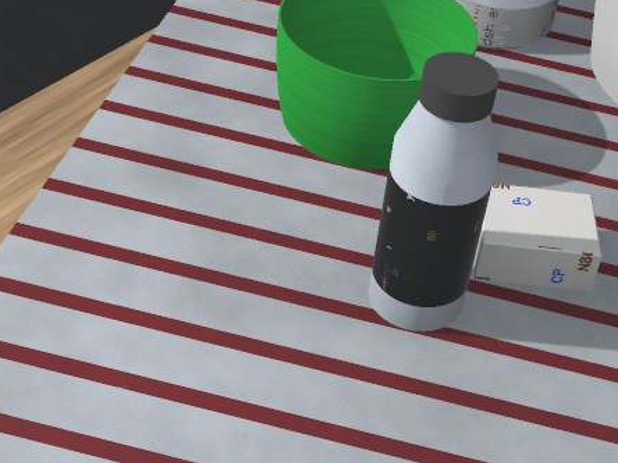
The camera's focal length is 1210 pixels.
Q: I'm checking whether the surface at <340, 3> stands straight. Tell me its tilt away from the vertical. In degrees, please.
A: 3 deg
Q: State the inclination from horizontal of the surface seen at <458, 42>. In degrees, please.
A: 87 deg
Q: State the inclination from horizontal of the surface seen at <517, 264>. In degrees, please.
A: 90 deg
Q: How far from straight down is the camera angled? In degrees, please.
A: 48 deg
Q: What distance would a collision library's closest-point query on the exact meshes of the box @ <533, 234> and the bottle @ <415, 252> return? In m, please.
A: 0.009 metres
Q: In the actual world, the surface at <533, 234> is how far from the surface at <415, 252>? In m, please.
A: 0.076 metres
